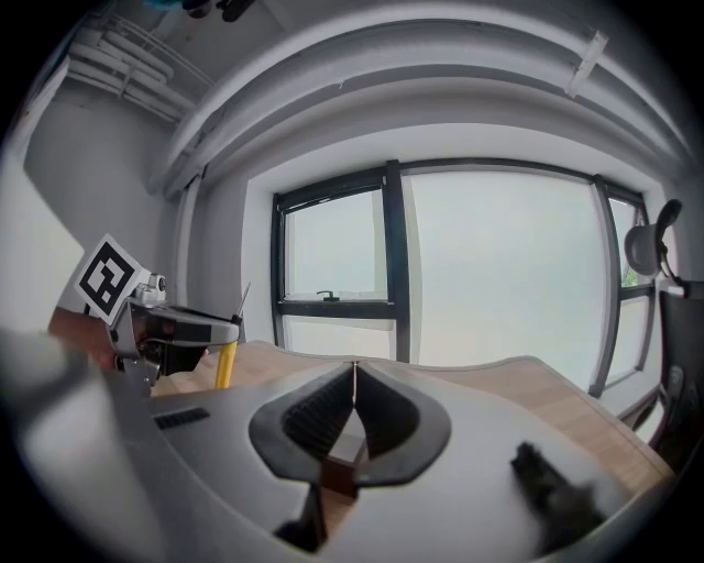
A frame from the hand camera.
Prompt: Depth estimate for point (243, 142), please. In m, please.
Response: 0.829 m.

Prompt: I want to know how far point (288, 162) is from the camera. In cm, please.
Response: 84.8 cm.

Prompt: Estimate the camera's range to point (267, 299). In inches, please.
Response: 44.6 in.

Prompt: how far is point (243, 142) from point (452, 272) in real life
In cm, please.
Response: 162.7 cm.

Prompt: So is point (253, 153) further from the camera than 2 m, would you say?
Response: No.

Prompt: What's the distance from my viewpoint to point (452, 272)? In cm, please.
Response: 88.0 cm.

